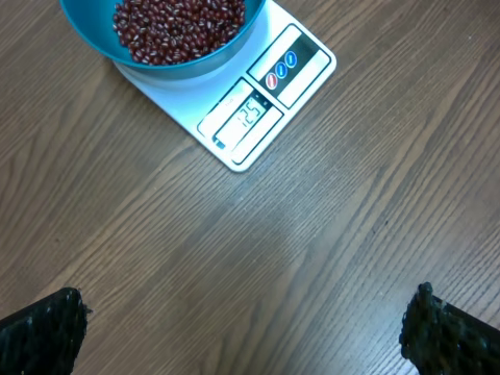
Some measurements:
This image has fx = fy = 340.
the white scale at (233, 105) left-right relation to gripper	Left
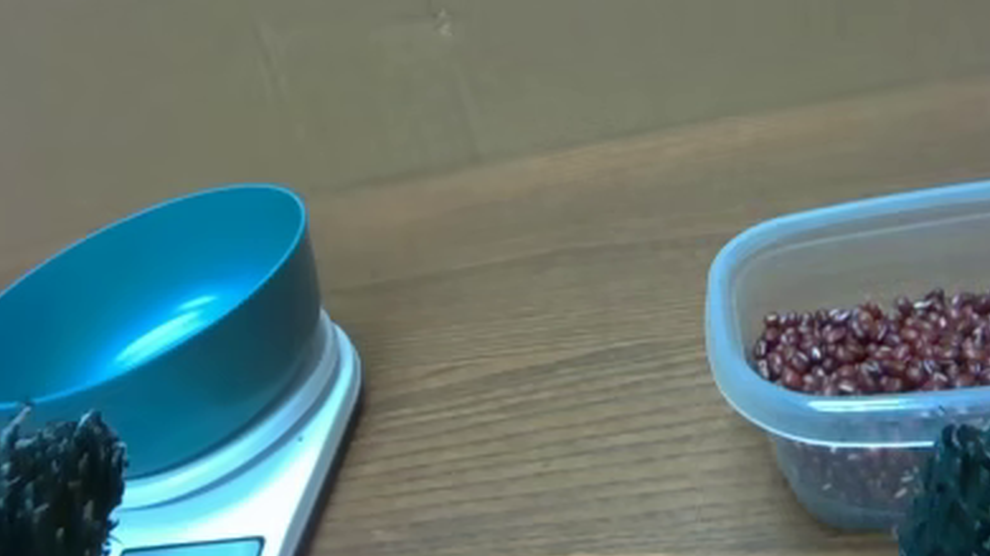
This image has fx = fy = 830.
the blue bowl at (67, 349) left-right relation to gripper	Left
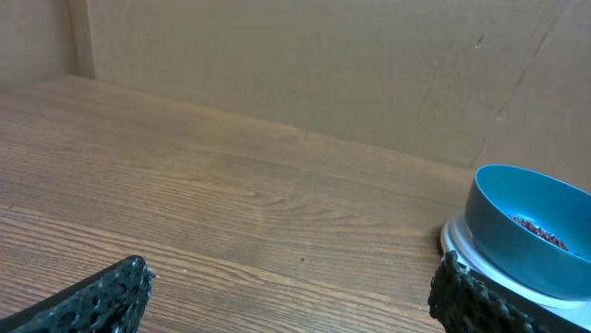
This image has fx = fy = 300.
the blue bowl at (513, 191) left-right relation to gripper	Right
